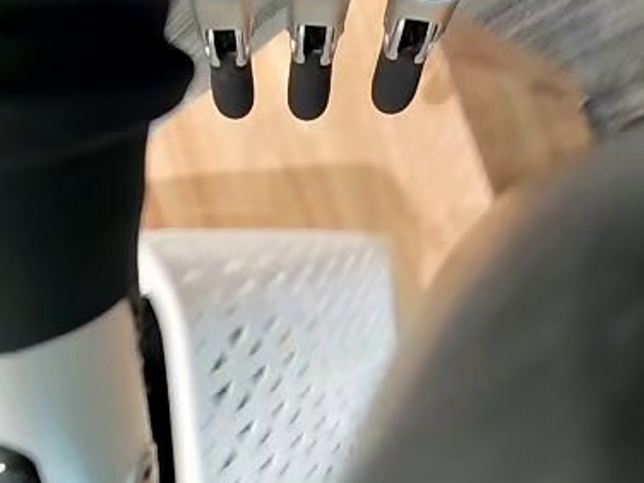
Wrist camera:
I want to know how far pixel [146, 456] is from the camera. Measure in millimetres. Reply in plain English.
From the viewpoint of this photo, pixel [146, 456] is 106 mm away.

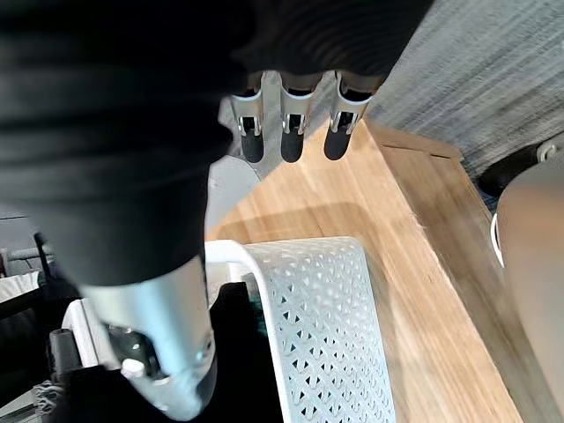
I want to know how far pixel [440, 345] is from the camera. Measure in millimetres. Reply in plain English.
From the viewpoint of this photo, pixel [440, 345] is 243 mm away.

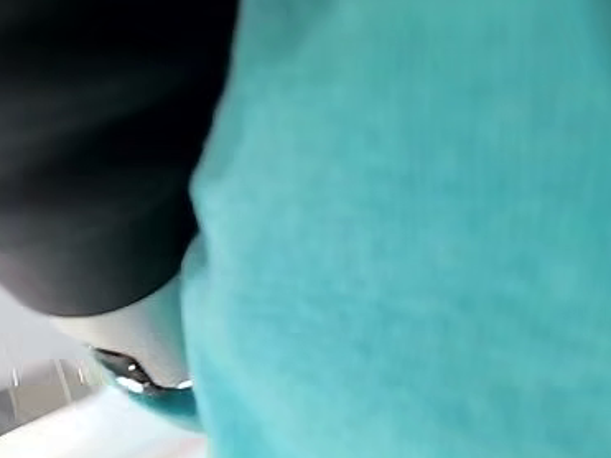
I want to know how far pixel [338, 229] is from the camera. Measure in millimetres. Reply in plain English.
From the viewpoint of this photo, pixel [338, 229] is 68 mm away.

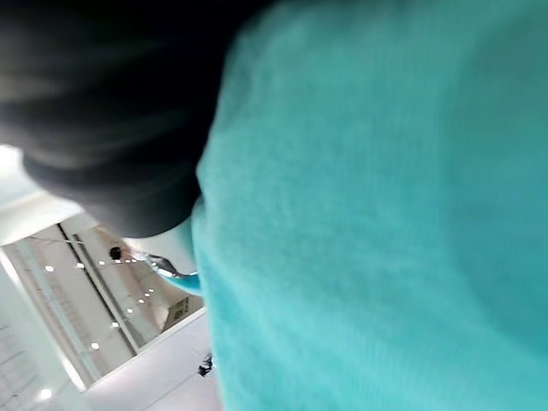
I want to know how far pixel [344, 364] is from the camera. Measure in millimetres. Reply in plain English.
From the viewpoint of this photo, pixel [344, 364] is 71 mm away.

